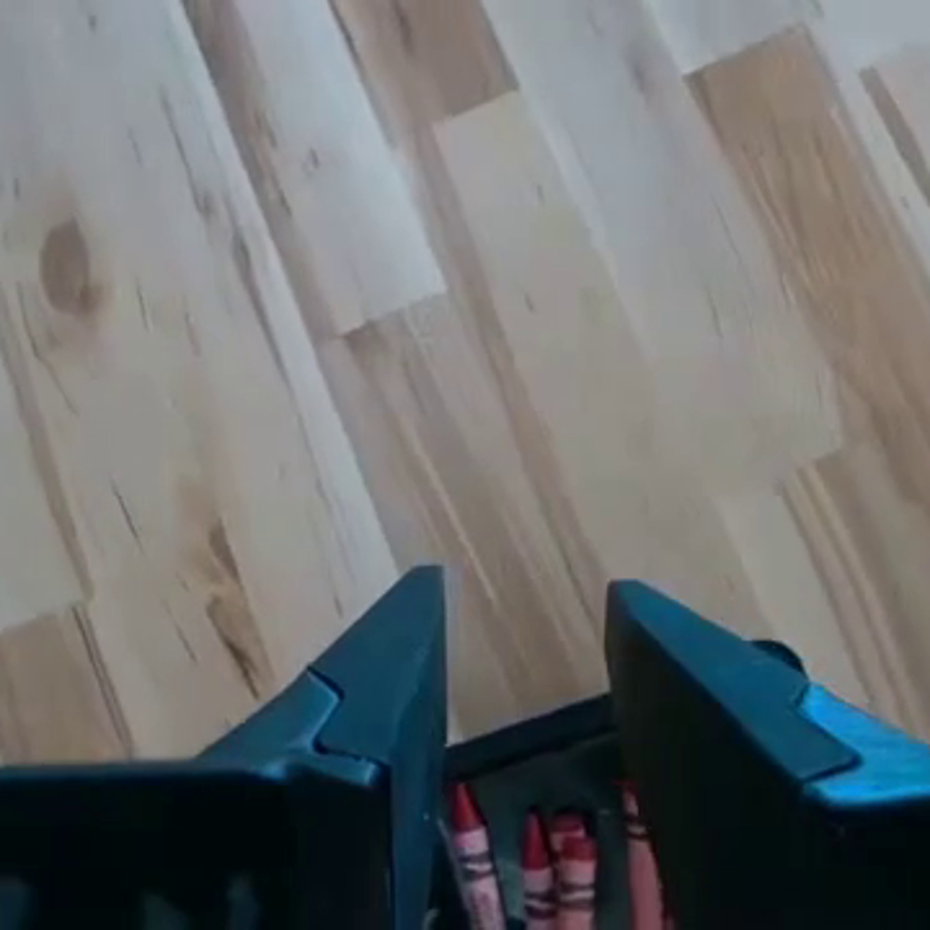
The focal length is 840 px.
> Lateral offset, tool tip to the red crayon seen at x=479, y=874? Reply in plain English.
Roughly 0.8 cm left for the red crayon seen at x=479, y=874.
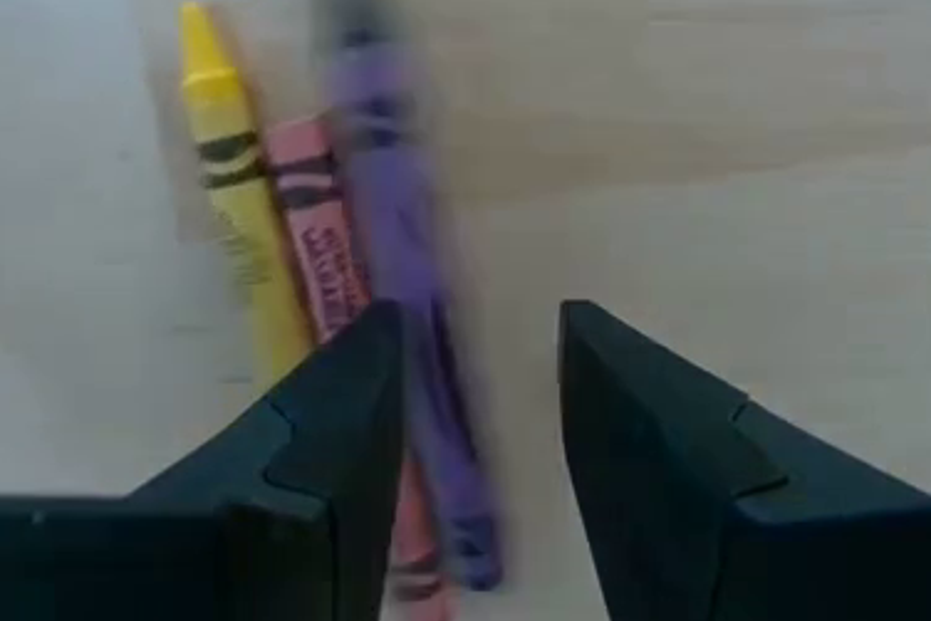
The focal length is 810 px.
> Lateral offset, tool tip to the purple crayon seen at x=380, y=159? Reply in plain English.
Roughly 1.5 cm left for the purple crayon seen at x=380, y=159.
